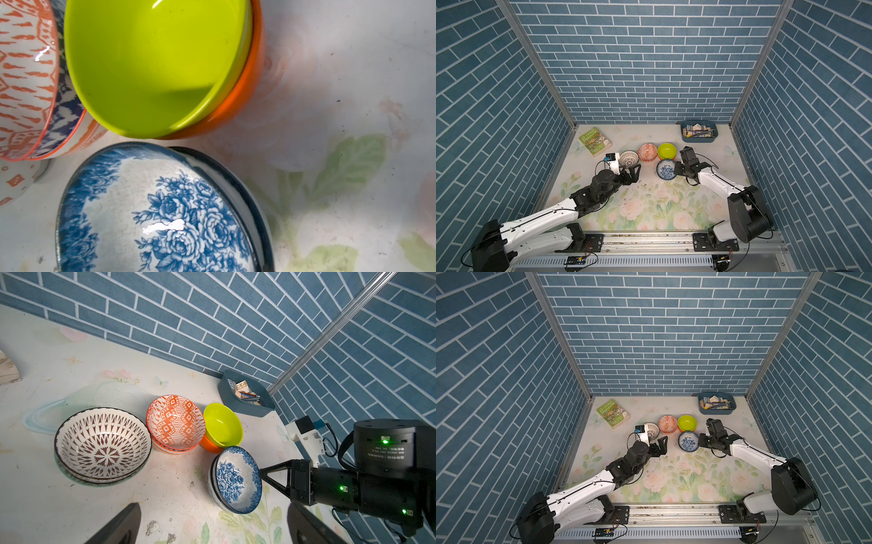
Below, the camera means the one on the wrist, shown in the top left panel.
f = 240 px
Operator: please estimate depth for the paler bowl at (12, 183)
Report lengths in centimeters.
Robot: Maybe 23.7 centimetres.
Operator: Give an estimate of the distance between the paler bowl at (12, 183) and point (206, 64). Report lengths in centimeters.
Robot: About 20.3 centimetres.
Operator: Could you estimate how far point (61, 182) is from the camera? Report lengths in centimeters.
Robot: Approximately 27.3 centimetres.
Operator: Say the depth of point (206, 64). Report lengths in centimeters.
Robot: 15.4 centimetres from the camera.
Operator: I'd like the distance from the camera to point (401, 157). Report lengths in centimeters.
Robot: Around 13.3 centimetres.
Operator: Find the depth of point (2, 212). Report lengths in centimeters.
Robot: I'd estimate 31.2 centimetres.
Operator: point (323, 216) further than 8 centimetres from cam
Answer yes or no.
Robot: Yes
